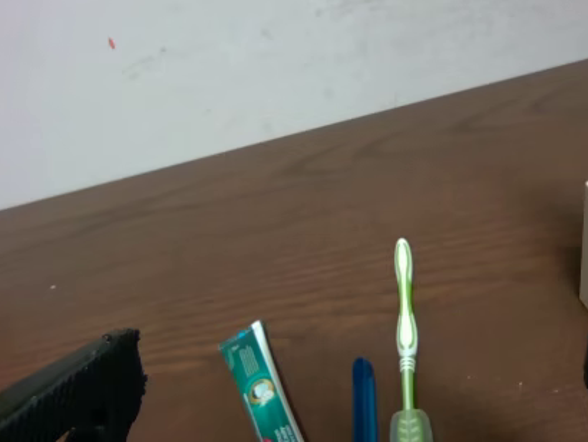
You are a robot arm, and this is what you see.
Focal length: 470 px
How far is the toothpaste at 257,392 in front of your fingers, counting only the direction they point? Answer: ~0.12 meters
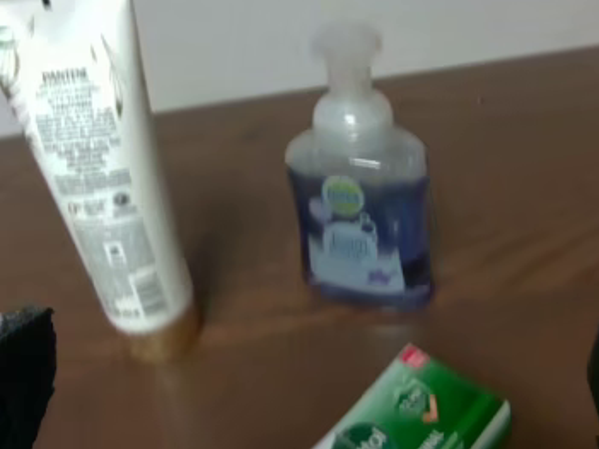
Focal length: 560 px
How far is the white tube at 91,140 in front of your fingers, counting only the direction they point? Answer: ~0.16 meters
